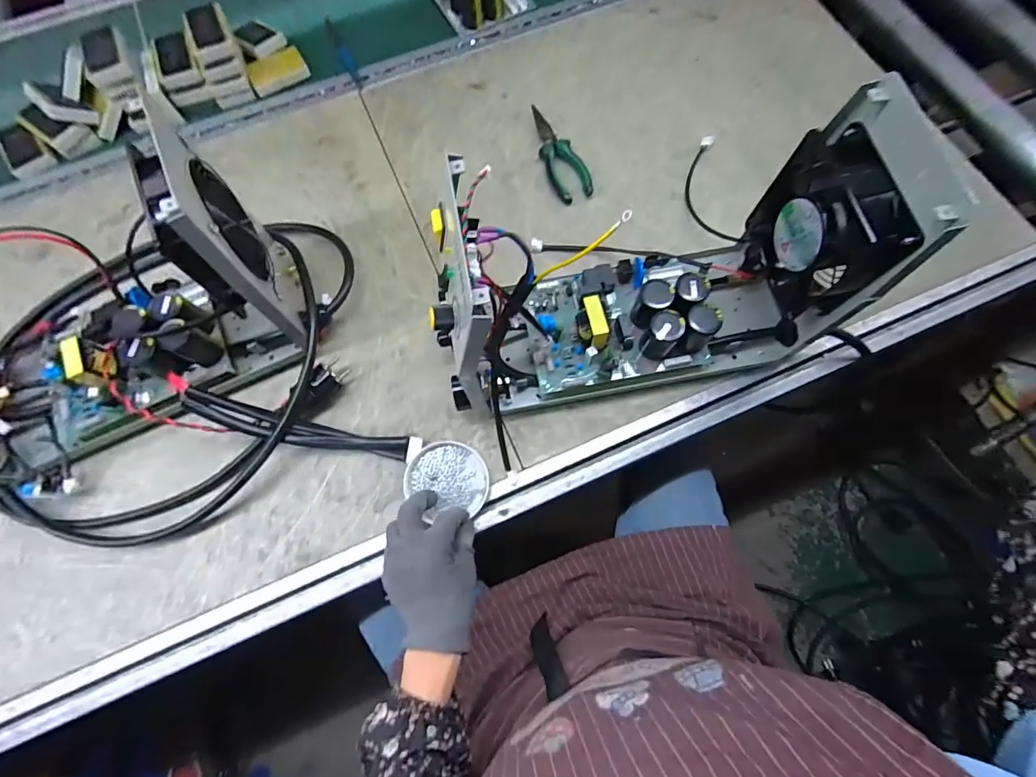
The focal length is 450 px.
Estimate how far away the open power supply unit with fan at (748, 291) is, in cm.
42.1
